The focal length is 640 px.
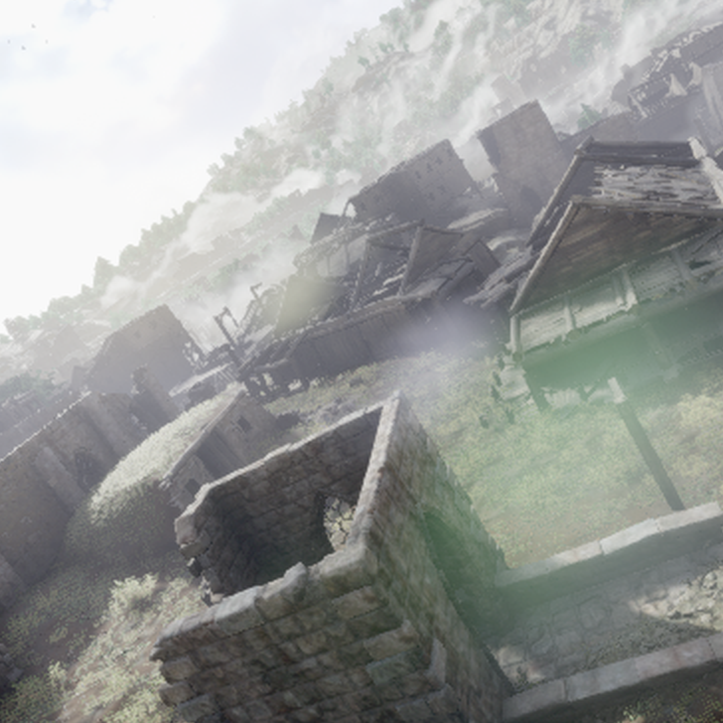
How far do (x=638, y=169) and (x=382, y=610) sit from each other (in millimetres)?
25376

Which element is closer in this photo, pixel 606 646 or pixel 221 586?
pixel 606 646

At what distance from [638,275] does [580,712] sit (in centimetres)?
1624

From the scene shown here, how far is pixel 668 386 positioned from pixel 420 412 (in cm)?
1098

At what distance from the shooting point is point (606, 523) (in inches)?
656

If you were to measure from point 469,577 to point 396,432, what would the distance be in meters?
3.49

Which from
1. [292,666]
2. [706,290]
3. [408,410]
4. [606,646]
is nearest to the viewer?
[292,666]

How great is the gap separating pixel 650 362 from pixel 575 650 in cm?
1340

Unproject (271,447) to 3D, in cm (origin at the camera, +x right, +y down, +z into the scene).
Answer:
(-434, 406, 3077)

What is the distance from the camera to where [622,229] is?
909 inches

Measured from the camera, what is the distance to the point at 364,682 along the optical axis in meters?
10.3

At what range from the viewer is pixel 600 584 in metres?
14.0

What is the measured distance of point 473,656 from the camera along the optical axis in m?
11.7

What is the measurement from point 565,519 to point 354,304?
79.6 feet

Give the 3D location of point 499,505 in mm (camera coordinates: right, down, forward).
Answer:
(4289, 4420, 20136)

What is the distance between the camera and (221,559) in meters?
15.6

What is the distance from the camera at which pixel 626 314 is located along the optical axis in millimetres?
22182

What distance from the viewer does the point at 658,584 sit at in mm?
13162

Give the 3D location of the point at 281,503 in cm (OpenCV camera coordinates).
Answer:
(-202, 351, 1616)

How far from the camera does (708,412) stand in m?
18.8

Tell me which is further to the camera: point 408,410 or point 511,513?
point 511,513

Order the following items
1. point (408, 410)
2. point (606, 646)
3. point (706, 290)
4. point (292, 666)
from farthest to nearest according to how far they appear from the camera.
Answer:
point (706, 290) > point (408, 410) > point (606, 646) > point (292, 666)
